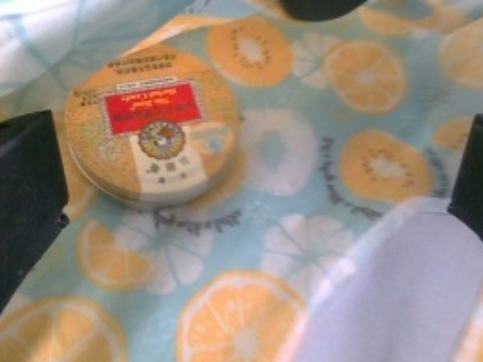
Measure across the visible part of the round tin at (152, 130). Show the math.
Actual size ~ 7.0 cm
Endpoints: (79, 167), (231, 91)
Apparent size = sqrt((231 - 79)**2 + (167 - 91)**2) = 170 px
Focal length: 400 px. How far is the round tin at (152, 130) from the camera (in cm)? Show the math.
Distance from the camera = focal length * actual size / apparent size = 400 * 7.0 / 170 = 16.5 cm
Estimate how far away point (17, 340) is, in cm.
13.7
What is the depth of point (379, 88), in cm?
21.6
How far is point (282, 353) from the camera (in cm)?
15.2
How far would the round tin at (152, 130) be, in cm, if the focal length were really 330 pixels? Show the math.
Distance from the camera = focal length * actual size / apparent size = 330 * 7.0 / 170 = 13.6 cm
